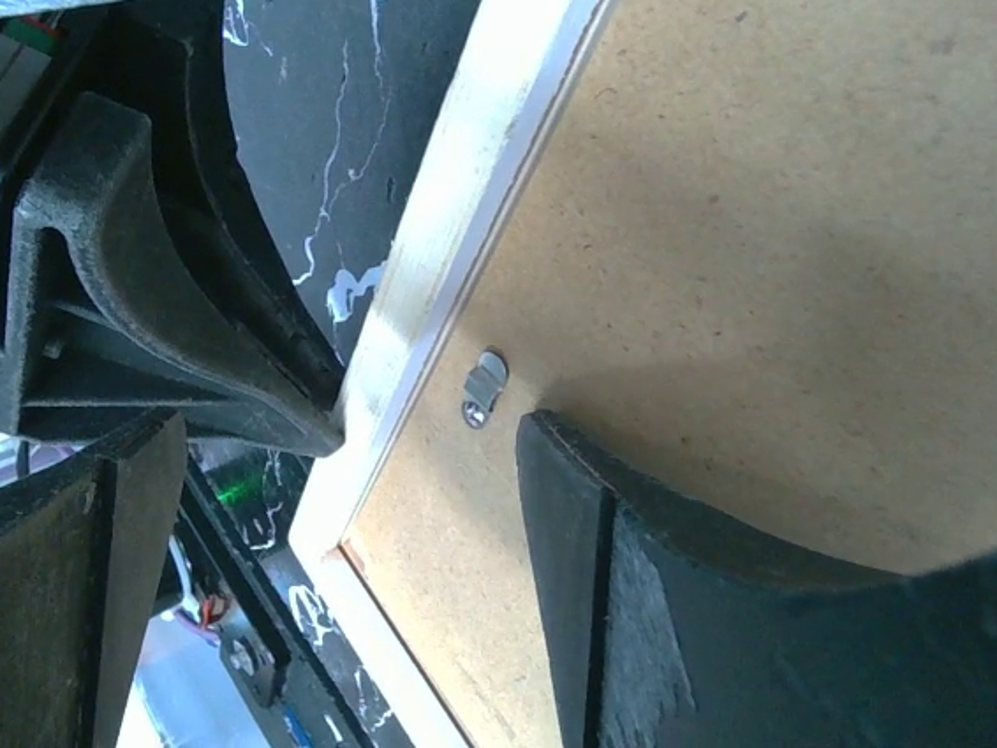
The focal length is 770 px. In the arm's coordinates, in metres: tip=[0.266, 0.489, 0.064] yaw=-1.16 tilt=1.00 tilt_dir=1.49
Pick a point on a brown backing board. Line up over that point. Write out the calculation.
Brown backing board: at (804, 289)
Where the gripper would land: (464, 376)
Gap right in the image ≈ 0.063 m
Gap up in the image ≈ 0.041 m
Image right, in the arm's axes = (cos(yaw), sin(yaw)) = (cos(-1.16), sin(-1.16)) = (0.399, -0.917)
Image up, in the arm's axes = (-sin(yaw), cos(yaw)) = (0.917, 0.399)
Move = gap right × image right + gap up × image up = 0.063 × (0.399, -0.917) + 0.041 × (0.917, 0.399) = (0.063, -0.041) m
Goal = tip + move = (0.266, 0.489) + (0.063, -0.041) = (0.329, 0.448) m
Length of the move = √(0.063² + (-0.041)²) = 0.075 m
Lined up before the move (within 0.02 m)? 0.075 ≥ 0.02, so no
